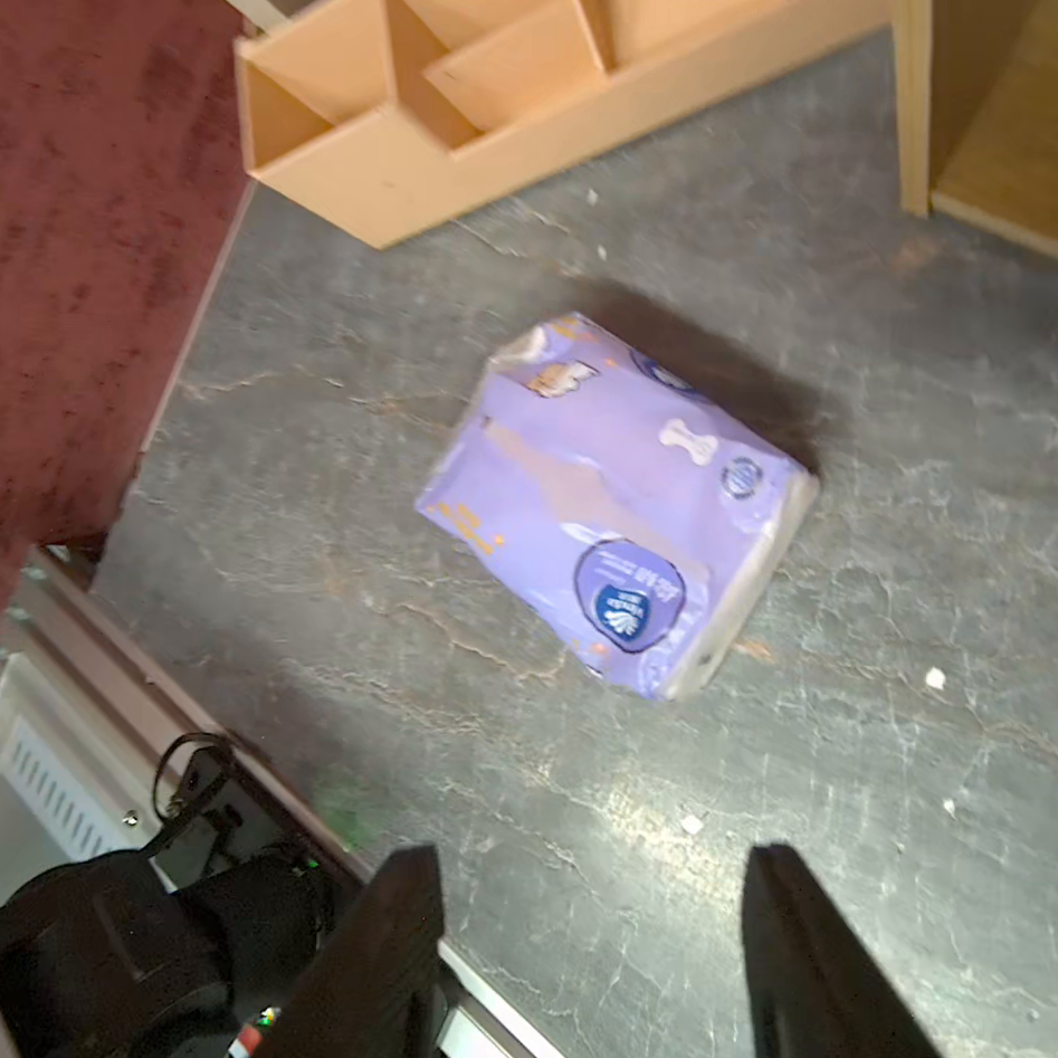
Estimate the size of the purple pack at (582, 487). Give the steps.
Real size ≈ 14.1 cm
Edges: (468, 408), (753, 605)
Size in pixels = √((753 - 468)² + (605 - 408)²) = 346 px
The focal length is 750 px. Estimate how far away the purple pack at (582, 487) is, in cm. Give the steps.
Depth = focal length · real size / size in pixels = 750 · 14.1 / 346 = 30.6 cm
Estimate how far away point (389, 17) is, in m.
0.33
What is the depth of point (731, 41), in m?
0.32
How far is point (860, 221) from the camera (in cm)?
32.7
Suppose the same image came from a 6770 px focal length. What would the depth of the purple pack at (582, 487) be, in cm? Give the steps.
Depth = focal length · real size / size in pixels = 6770 · 14.1 / 346 = 275.9 cm
